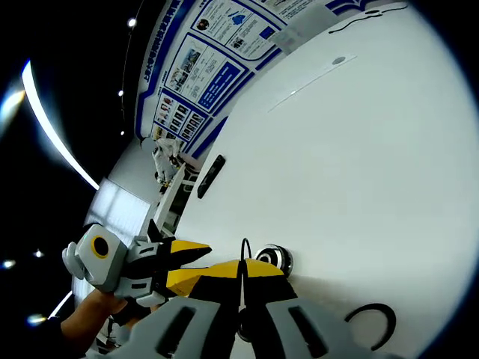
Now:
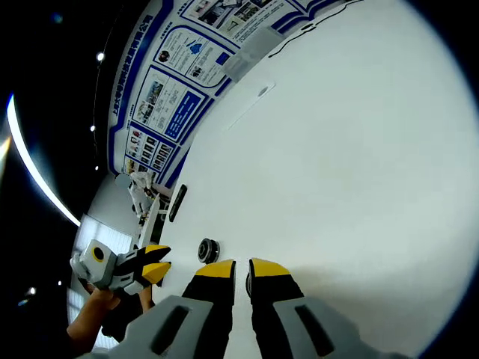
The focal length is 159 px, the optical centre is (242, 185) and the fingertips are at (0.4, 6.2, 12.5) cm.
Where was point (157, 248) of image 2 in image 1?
[190, 247]
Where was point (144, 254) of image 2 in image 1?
[168, 253]
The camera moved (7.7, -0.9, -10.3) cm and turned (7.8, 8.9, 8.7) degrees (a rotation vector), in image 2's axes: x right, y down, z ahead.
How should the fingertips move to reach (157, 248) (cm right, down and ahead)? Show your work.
In image 1: (190, 247)
Lens distortion: too large to triangulate
Estimated depth ≈ 21.7 cm
Right of the camera ≈ -13.9 cm
Down from the camera ≈ 10.4 cm
Offset = (right, down, depth) − fingertips = (-13.9, 10.4, 21.7) − (0.4, 6.2, 12.5) = (-14.3, 4.2, 9.2) cm
Between the fingers? no
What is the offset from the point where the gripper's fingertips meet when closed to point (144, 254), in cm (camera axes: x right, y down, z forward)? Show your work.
In image 1: (168, 253)
Lens distortion: significant, but it mostly cancels in the depth
Without the rotation = (168, 253) rotated by (-7.8, -8.9, -8.7) degrees = (143, 303)
Disparity in y = 303 − 254 = 49 px
Pixels from centre = 303 − 185 = 118 px
Depth = (focal length × move down − pixels from centre × move ahead) ÷ disparity = (159 × (-0.9) − 118 × (-10.3)) ÷ 49 = (-143.1 − (-1215.4)) ÷ 49 = 1072.3 ÷ 49 = 21.9 cm
Right of the camera ≈ -17.2 cm
Down from the camera ≈ 12.1 cm
Offset = (right, down, depth) − fingertips = (-17.2, 12.1, 21.9) − (0.4, 6.2, 12.5) = (-17.6, 5.9, 9.4) cm
Between the fingers? no
